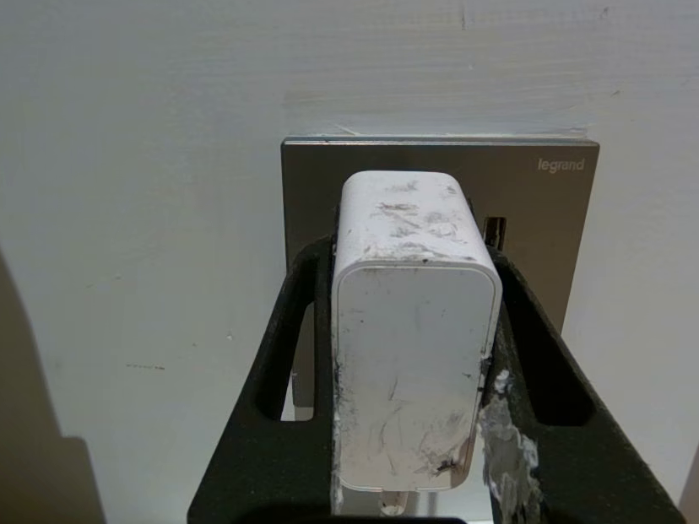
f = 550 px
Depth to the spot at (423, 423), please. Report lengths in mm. 107 mm
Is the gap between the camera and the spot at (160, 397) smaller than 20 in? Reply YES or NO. YES
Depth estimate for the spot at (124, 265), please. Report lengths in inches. 7.2 in
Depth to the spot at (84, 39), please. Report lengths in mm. 155 mm
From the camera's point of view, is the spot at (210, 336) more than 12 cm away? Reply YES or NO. YES
